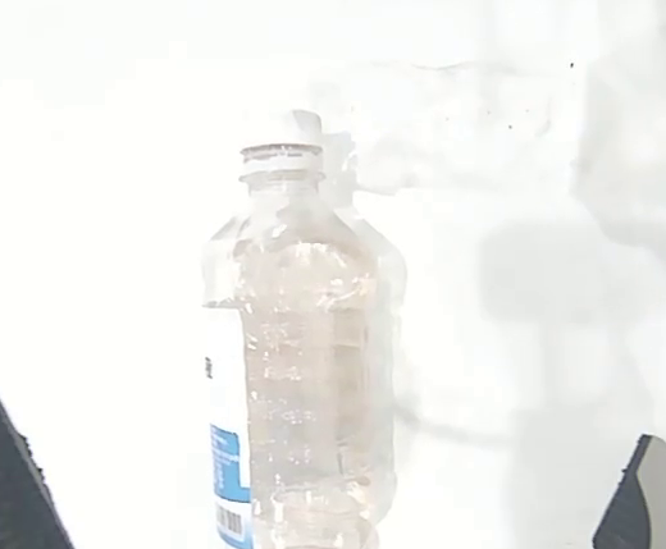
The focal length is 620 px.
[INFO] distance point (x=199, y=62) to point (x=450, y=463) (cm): 20.1
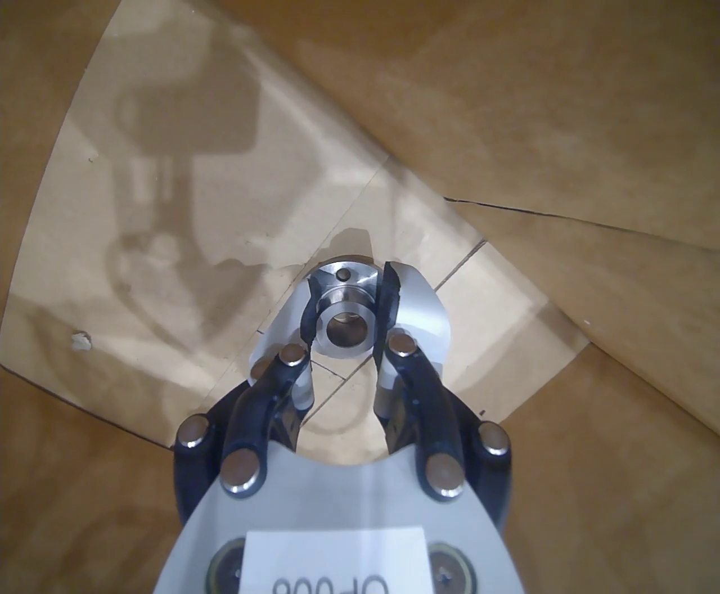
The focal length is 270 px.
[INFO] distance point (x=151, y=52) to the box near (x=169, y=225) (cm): 6.1
